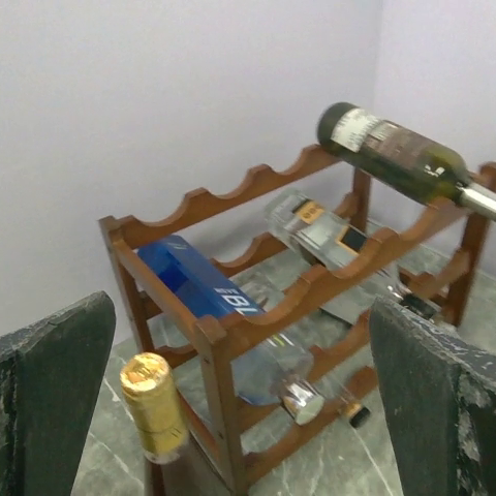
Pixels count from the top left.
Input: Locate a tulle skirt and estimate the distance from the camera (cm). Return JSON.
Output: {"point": null, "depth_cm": null}
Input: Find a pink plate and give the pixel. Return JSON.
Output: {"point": null}
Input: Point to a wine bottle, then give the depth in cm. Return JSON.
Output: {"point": [405, 157], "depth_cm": 53.2}
